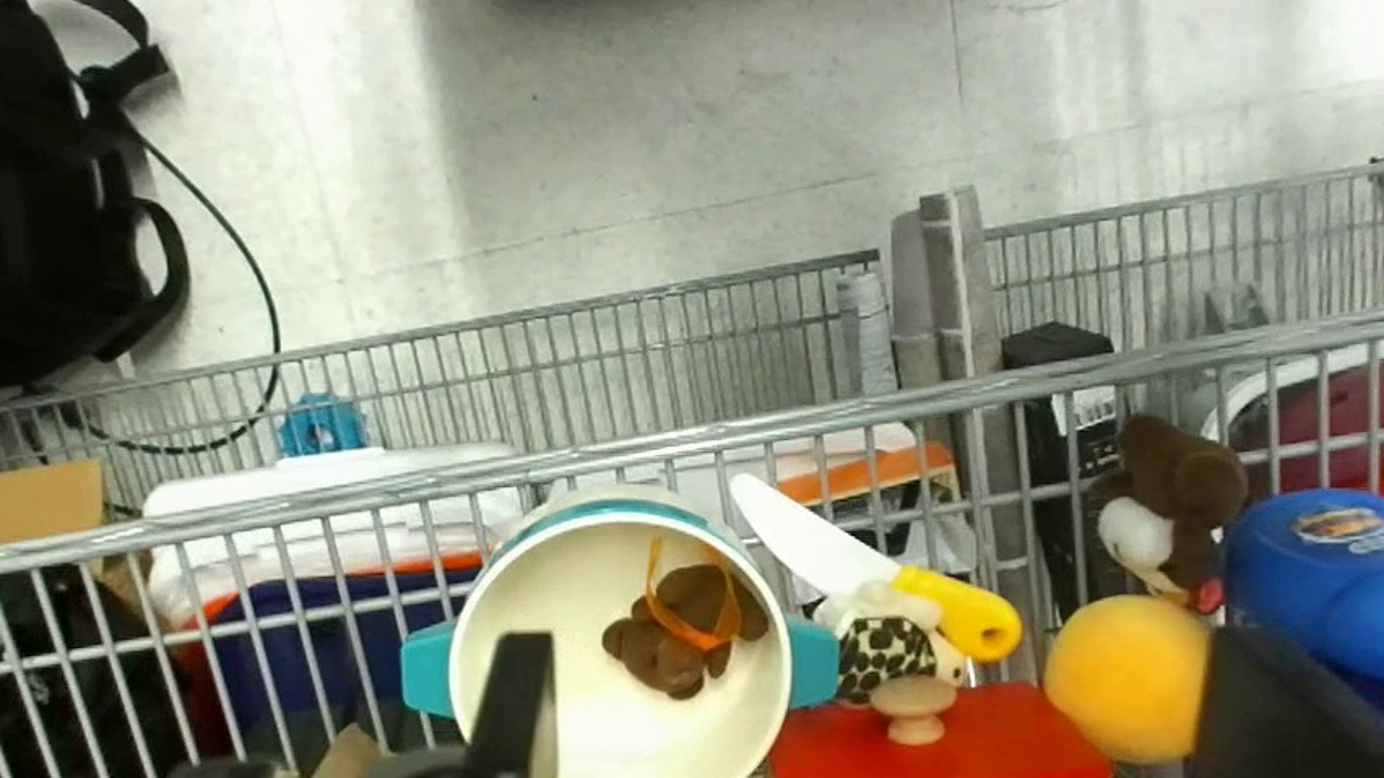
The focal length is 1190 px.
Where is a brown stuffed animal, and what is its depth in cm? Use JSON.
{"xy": [1173, 494], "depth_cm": 44.4}
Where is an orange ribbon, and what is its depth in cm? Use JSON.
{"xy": [705, 640], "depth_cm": 45.8}
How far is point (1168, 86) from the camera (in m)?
1.11
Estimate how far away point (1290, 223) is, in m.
1.08
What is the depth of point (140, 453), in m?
1.15
